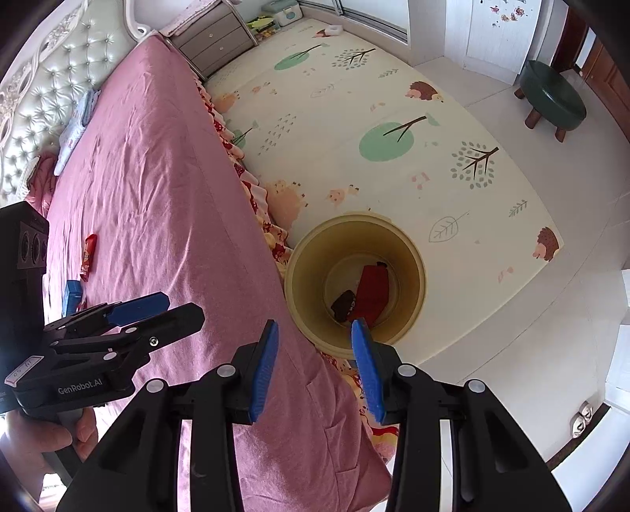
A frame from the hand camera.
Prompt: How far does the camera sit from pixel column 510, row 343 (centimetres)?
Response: 57 cm.

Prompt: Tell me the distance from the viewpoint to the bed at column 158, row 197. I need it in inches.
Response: 13 in.

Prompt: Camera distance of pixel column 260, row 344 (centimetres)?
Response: 10 cm.

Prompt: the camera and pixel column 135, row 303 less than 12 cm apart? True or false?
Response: False.

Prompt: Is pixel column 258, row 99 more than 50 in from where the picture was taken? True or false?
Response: False.

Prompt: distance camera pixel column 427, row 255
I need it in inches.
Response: 27 in.

